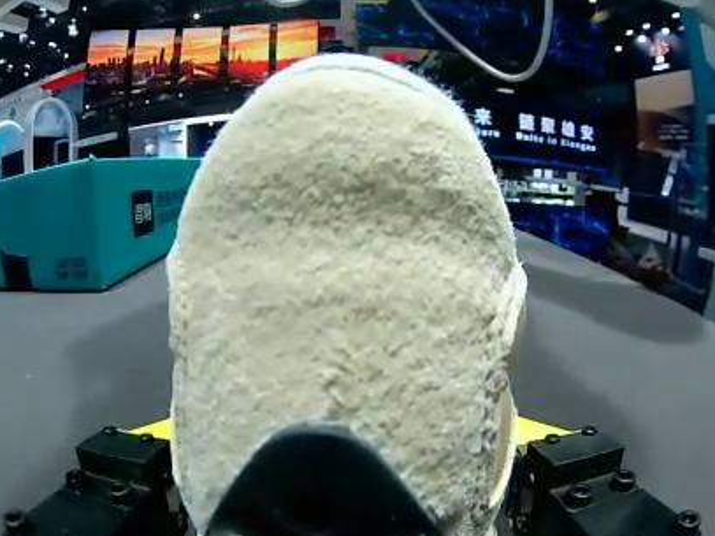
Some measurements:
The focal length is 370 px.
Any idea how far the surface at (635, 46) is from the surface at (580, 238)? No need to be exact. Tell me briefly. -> roughly 284cm
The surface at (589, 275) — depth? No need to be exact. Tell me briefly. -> 38cm from the camera.
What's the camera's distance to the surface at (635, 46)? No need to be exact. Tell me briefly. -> 284cm from the camera.
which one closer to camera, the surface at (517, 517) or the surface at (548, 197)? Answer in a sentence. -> The surface at (517, 517) is closest.
